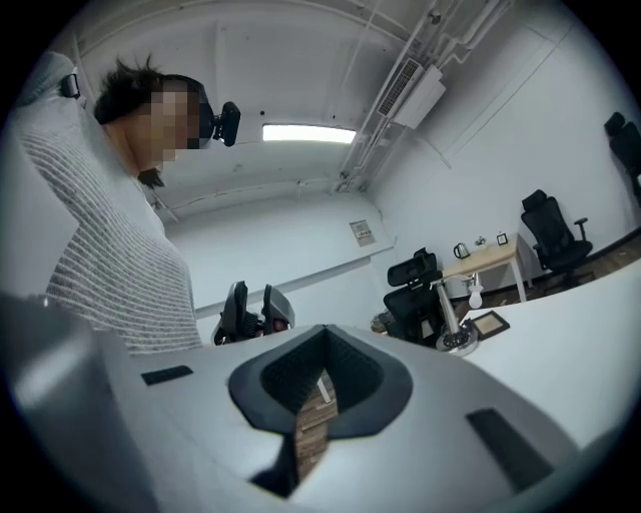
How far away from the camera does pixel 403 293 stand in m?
1.064

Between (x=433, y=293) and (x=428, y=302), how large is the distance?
0.277ft

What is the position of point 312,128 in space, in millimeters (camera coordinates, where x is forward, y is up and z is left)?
(1483, 1431, 130)

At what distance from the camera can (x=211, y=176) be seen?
6.363 ft

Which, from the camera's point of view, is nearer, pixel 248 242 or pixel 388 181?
pixel 248 242

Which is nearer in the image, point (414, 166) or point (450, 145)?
point (450, 145)

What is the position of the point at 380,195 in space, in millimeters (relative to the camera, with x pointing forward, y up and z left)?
(3298, 1290, -1306)

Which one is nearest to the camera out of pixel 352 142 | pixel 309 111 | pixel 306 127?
pixel 306 127

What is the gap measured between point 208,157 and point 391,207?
11.397 feet

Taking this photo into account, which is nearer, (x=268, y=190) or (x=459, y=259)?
(x=459, y=259)

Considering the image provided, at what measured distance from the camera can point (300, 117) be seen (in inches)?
68.90

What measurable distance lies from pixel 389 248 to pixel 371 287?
1036mm

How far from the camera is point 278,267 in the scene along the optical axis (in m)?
2.475

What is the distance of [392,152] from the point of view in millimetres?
2582

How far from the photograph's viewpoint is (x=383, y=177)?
119.40 inches

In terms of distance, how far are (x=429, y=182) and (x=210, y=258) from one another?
3.859 m

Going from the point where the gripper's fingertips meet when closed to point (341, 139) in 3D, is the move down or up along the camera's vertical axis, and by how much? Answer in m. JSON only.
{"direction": "up", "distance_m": 1.545}

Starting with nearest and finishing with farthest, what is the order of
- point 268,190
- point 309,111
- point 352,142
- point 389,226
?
1. point 309,111
2. point 352,142
3. point 268,190
4. point 389,226

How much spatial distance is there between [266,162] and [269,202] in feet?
2.574

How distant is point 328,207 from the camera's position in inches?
124.88

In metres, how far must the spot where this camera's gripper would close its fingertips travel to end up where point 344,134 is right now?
2.245

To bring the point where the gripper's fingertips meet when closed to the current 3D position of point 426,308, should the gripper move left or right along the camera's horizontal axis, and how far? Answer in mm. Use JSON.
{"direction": "right", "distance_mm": 852}

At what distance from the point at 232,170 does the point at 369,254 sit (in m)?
2.958

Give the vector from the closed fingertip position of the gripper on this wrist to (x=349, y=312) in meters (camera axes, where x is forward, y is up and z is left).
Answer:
(2.519, -1.059, -0.462)

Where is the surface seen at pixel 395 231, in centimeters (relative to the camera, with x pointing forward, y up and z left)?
(318.0, 42.8, -158.4)

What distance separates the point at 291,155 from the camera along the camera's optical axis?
2.295m

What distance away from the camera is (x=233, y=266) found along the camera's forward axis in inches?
88.21
